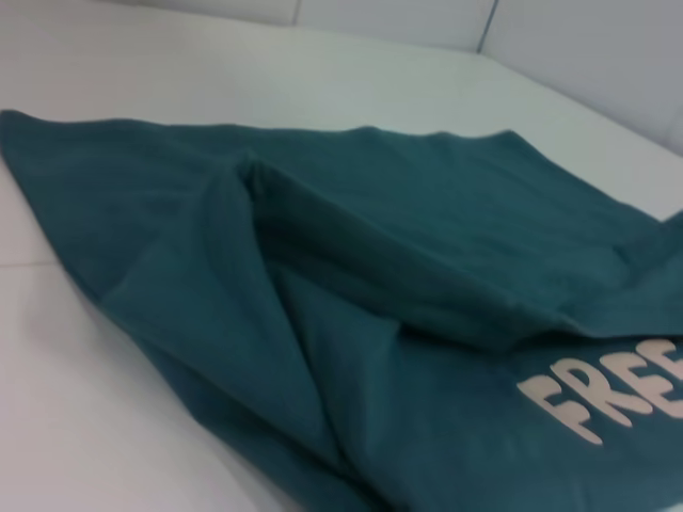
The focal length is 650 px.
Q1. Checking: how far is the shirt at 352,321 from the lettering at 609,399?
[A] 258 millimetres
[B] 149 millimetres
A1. B

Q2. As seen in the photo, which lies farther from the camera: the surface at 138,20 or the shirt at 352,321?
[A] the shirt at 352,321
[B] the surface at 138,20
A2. B

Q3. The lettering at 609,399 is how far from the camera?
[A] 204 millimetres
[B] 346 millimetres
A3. B

